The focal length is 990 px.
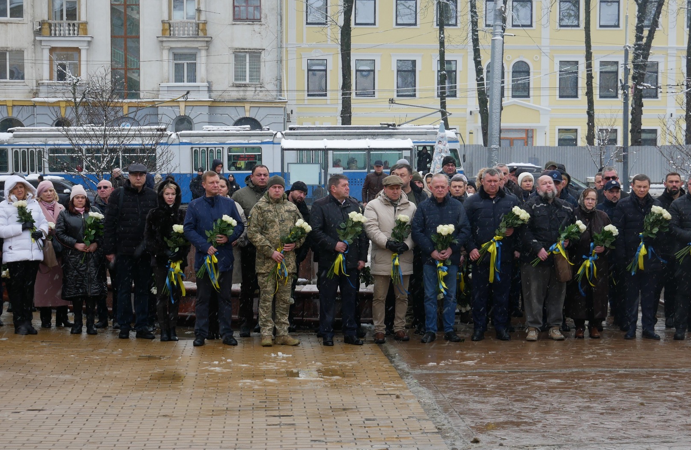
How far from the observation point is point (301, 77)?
50.4m

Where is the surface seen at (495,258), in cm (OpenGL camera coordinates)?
(178, -40, -1166)

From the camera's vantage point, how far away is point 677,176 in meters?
12.1

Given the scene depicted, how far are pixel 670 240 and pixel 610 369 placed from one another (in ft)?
9.26

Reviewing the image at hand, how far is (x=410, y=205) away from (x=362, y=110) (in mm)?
39505

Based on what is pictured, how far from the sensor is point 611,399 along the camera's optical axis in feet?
27.5

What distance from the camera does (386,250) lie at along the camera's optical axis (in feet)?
38.5

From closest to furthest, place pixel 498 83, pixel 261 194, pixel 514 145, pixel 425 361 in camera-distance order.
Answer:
pixel 425 361 → pixel 261 194 → pixel 498 83 → pixel 514 145

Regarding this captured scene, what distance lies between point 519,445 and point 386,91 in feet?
147

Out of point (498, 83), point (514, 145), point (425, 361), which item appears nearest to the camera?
point (425, 361)

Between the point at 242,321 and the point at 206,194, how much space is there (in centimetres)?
171

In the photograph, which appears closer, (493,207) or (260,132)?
(493,207)

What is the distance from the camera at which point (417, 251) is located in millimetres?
12117

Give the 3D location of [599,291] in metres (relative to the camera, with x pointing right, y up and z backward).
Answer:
(3.06, -0.80, -11.80)

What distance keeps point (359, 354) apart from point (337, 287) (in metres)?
1.14

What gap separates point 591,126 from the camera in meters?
47.1

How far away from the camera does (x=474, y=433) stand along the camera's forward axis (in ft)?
24.0

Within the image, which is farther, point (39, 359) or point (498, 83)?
point (498, 83)

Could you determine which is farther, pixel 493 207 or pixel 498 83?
pixel 498 83

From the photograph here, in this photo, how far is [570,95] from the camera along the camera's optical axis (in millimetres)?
51404

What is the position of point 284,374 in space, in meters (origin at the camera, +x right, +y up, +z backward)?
(-0.60, -1.46, -9.66)

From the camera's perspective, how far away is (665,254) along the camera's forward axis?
39.4 ft

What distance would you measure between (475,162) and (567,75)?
8.72 meters
